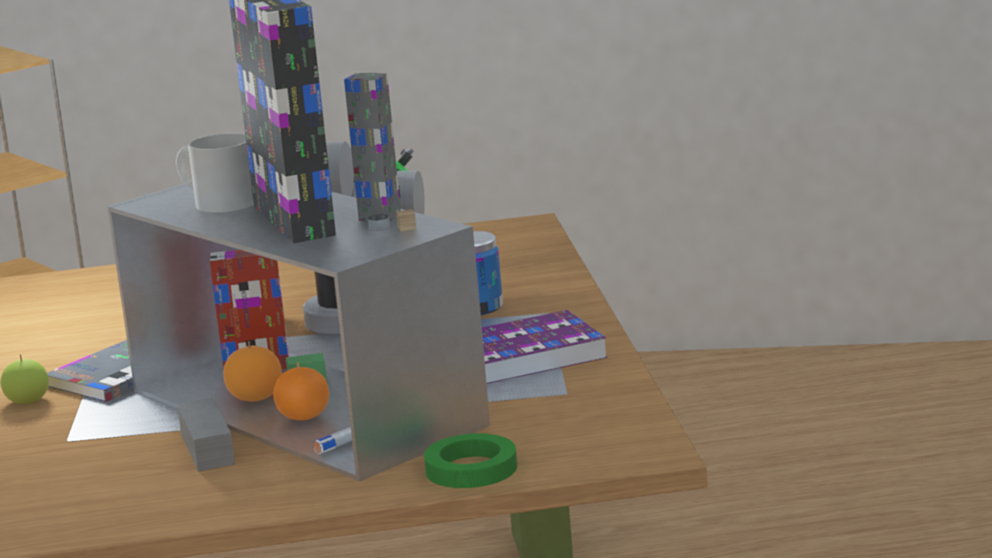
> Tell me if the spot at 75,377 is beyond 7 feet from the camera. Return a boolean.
True
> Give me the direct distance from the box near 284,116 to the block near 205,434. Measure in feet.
Straight line: 1.4 feet.
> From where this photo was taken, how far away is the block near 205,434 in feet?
Approximately 8.8 feet.
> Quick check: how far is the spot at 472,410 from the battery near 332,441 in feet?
~0.6 feet
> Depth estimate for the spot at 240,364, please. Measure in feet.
It's roughly 9.4 feet from the lens.
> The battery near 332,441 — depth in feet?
Estimated at 8.8 feet.
